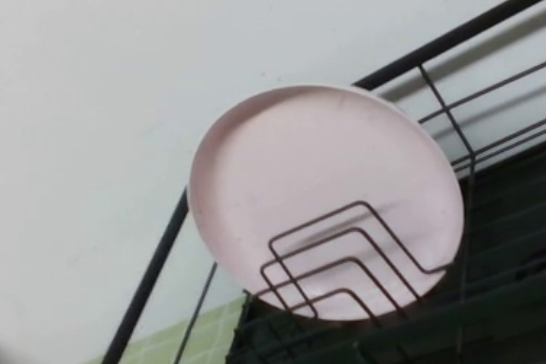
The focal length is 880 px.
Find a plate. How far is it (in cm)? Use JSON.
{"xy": [300, 152], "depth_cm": 58.8}
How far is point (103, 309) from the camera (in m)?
0.928
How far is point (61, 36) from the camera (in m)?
0.723
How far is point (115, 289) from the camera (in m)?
0.904
